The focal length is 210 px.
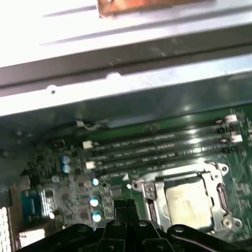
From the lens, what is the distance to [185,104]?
0.600 ft

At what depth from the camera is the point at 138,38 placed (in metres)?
0.264

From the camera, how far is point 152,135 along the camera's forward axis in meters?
0.224

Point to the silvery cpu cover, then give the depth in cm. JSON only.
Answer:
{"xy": [219, 193], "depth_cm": 21.3}

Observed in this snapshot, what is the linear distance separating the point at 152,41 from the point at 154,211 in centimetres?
17.6

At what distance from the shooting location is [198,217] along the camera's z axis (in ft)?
0.680

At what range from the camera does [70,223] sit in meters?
0.207

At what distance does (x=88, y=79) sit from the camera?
7.7 cm

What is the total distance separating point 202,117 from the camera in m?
0.229

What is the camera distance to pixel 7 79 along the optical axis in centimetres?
7.5

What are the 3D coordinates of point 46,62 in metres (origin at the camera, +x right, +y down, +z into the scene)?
(-0.030, -0.024, 0.077)

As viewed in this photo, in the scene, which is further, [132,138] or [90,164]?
[132,138]

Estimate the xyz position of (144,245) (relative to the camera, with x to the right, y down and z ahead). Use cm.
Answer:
(0.8, 5.0, 8.8)

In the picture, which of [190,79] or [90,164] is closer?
[190,79]

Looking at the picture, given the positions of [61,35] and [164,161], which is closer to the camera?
[164,161]

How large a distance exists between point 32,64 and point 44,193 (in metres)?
0.170

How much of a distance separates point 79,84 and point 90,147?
0.133m
